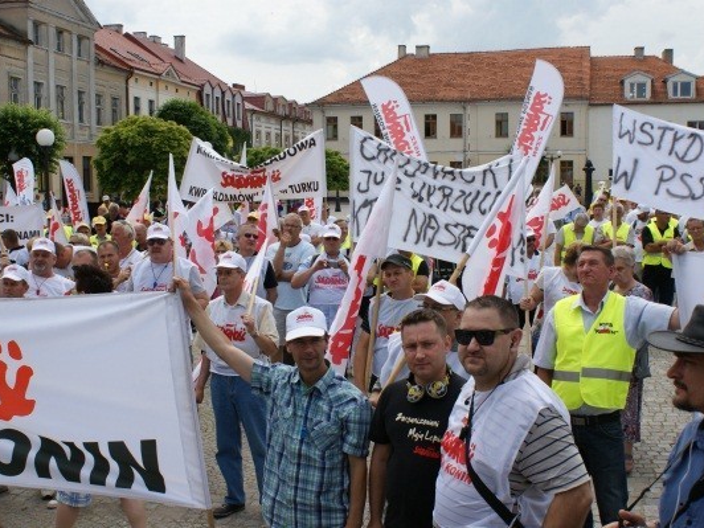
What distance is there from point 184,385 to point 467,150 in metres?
62.7

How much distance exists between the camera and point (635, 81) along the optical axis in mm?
64463

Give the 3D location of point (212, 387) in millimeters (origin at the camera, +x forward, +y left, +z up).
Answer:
(6717, 965, -850)

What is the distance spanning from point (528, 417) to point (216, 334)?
6.14ft

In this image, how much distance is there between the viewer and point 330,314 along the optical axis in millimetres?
9258

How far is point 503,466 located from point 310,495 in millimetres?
1180

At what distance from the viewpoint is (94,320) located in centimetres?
461

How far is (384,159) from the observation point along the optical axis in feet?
25.5

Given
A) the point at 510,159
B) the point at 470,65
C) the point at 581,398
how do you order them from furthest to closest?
1. the point at 470,65
2. the point at 510,159
3. the point at 581,398

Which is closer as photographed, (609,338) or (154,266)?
(609,338)

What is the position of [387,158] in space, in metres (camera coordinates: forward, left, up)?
(7.77, -0.28, 0.85)

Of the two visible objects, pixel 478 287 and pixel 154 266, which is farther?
pixel 154 266

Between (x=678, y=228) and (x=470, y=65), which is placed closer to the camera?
(x=678, y=228)

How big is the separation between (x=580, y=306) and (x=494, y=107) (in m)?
60.7

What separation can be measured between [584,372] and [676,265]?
2.66 ft

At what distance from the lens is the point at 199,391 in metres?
7.12

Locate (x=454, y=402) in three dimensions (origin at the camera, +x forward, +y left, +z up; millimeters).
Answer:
(4075, -430, -582)

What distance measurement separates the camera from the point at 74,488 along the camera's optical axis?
14.8 feet

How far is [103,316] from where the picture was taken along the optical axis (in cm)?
460

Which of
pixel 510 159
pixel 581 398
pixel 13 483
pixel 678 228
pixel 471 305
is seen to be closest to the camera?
pixel 471 305

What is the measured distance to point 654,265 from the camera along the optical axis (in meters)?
13.9

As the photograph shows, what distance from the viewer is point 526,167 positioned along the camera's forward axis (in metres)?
6.60

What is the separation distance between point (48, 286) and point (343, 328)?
3.50 meters
